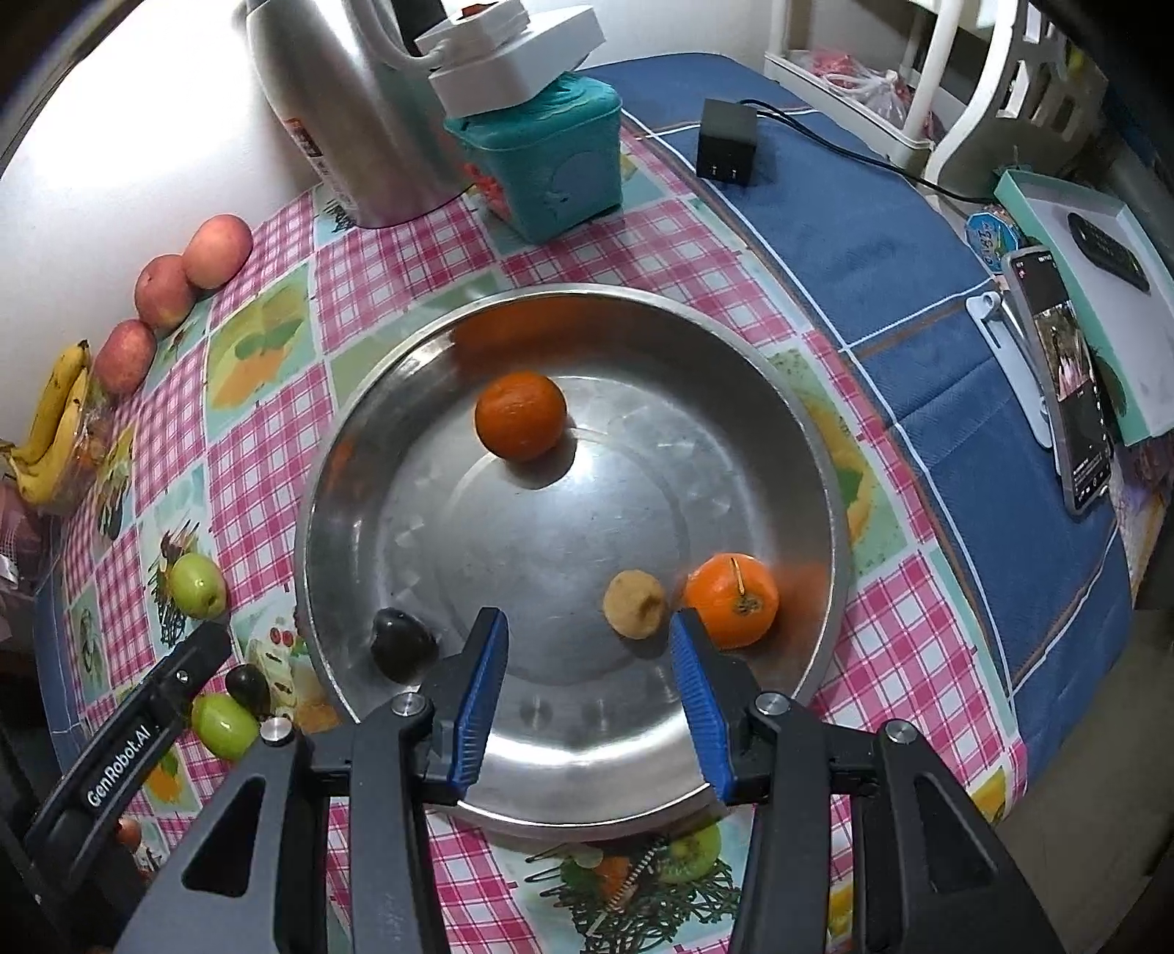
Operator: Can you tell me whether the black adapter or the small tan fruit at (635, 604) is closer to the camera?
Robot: small tan fruit
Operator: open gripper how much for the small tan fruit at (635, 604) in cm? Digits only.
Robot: 2.8
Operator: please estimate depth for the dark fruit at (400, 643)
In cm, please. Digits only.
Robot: 17.7
